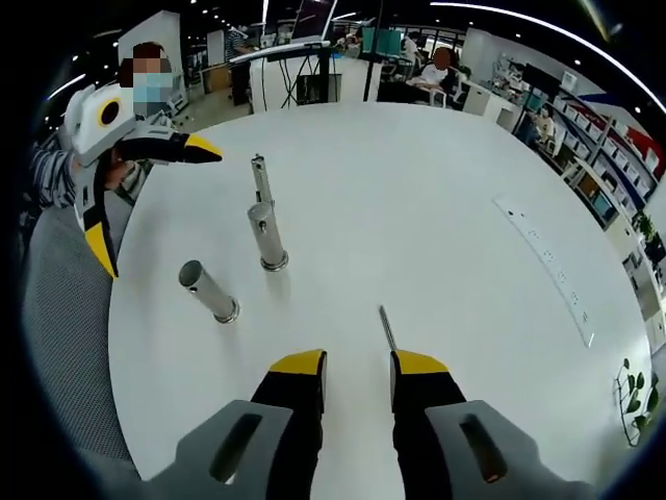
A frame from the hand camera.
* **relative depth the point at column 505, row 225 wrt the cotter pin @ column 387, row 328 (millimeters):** 91
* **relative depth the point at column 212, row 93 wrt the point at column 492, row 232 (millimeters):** 2924
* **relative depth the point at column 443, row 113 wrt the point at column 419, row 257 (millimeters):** 344
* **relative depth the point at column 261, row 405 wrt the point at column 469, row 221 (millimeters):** -197
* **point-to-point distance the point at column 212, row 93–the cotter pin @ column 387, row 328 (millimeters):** 5541
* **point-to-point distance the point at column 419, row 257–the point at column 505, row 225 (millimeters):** 173
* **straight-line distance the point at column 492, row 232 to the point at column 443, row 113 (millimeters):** 547
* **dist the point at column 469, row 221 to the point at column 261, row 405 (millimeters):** 292
